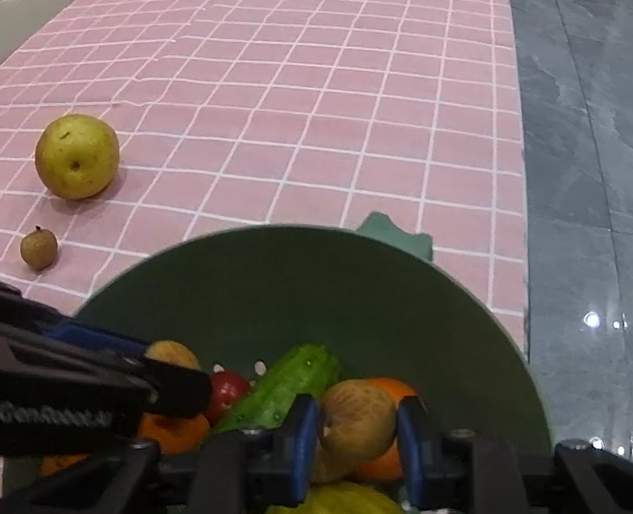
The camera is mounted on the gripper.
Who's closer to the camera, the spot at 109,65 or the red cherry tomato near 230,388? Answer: red cherry tomato near 230,388
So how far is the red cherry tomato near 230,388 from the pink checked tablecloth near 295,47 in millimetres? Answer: 360
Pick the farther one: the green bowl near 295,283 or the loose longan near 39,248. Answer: loose longan
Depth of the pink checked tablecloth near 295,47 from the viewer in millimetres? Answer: 475
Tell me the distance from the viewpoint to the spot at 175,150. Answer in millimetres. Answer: 386
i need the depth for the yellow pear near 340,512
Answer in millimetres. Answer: 165
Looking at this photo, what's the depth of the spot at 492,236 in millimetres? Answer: 314
